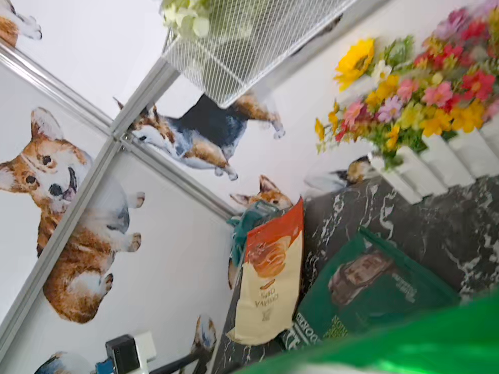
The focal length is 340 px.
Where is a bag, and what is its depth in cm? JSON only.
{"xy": [274, 242], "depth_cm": 79.3}
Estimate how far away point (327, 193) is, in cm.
76.3
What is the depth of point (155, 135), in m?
0.824
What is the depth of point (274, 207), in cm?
90.1
